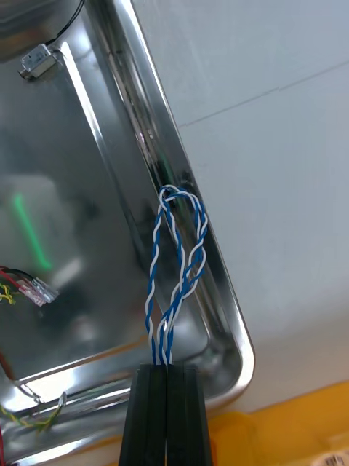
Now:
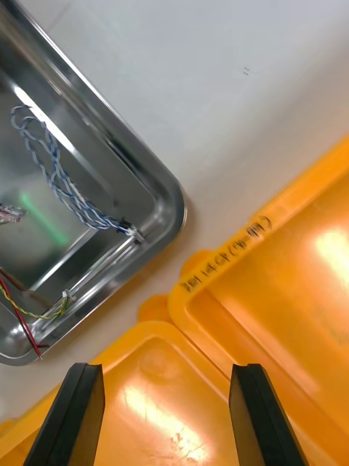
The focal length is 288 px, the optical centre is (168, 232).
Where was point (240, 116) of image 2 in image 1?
[328, 295]
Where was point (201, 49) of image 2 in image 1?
[319, 218]
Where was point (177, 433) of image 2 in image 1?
out of view
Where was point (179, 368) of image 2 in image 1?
out of view
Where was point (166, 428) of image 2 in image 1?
out of view
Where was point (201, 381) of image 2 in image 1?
out of view
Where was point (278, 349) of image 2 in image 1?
out of view
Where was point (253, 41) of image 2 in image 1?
out of view
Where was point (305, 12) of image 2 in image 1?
out of view
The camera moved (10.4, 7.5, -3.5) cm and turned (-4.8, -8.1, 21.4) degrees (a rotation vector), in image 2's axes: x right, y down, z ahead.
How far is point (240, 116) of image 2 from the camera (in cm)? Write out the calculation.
In image 1: (328, 295)
Lens distortion: small
Corrected for the turn = (328, 295) rotated by (4.8, 8.1, -21.4) degrees = (393, 200)
Disparity in x = 393 − 240 = 153 px
Pixels from centre = 393 − 168 = 225 px
Depth = (focal length × move right − pixels from centre × move ahead) / disparity = (288 × 10.4 − 225 × (-3.5)) / 153 = (2995.2 − (-787.5)) / 153 = 3782.7 / 153 = 24.7 cm
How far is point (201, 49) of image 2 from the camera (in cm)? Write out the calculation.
In image 1: (319, 218)
Lens distortion: small
Corrected for the turn = (319, 218) rotated by (4.8, 8.1, -21.4) degrees = (355, 124)
Disparity in x = 355 − 201 = 154 px
Pixels from centre = 355 − 168 = 187 px
Depth = (focal length × move right − pixels from centre × move ahead) / disparity = (288 × 10.4 − 187 × (-3.5)) / 154 = (2995.2 − (-654.5)) / 154 = 3649.7 / 154 = 23.7 cm
